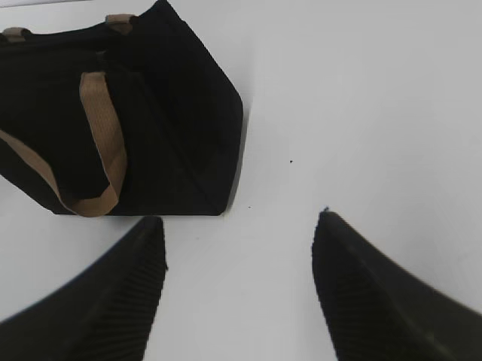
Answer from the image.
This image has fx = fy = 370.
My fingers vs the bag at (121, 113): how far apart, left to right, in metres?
Approximately 0.101 metres to the left.
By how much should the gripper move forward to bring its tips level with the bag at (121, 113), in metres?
0.224 metres along the approach axis.
